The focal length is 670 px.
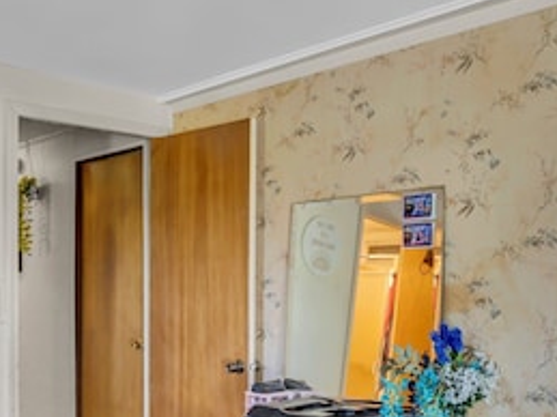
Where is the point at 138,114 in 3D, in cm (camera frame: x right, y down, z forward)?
(-75, -49, 371)

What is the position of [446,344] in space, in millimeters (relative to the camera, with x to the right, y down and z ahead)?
(589, 484, 2313)

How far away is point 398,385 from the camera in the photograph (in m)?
2.46

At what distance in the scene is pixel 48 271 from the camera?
4760mm

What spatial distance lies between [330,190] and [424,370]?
94 centimetres

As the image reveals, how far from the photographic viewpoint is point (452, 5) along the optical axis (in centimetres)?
253

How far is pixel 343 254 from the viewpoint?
285 cm

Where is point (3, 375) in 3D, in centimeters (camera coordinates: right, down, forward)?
(-126, 77, 304)

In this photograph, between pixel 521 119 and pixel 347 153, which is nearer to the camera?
pixel 521 119

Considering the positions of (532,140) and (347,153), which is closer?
(532,140)

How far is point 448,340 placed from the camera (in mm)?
2309

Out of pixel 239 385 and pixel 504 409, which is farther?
pixel 239 385

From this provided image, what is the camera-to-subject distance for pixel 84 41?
9.63 ft

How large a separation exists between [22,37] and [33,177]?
224 centimetres

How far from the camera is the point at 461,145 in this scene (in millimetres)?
2523

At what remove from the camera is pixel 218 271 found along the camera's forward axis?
334cm

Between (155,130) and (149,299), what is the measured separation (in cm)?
94

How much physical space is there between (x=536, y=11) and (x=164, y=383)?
249 cm

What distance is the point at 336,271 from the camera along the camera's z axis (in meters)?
2.87

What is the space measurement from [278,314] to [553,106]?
4.87ft

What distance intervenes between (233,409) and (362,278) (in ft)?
3.22
